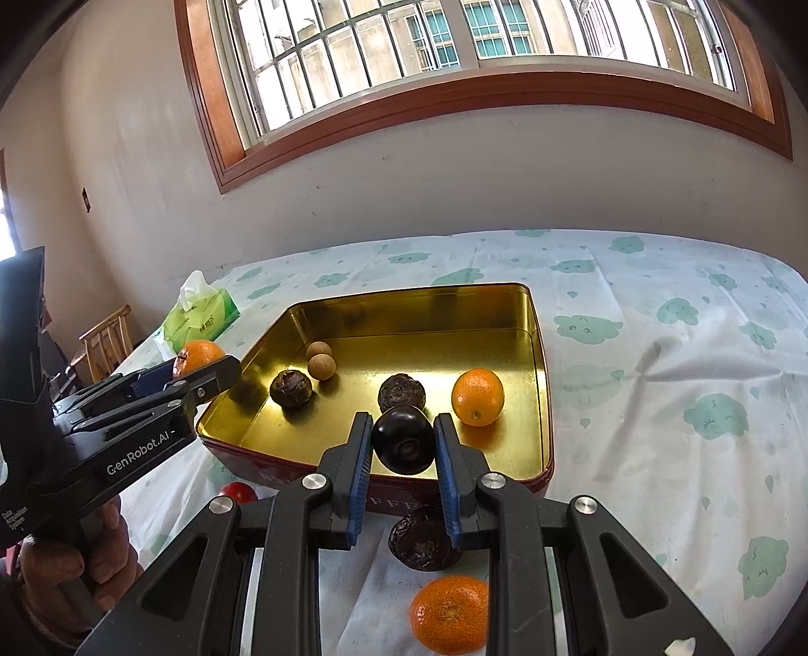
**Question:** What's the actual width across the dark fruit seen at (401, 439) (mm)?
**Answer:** 23 millimeters

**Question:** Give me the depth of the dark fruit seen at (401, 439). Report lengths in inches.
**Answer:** 4.3 inches

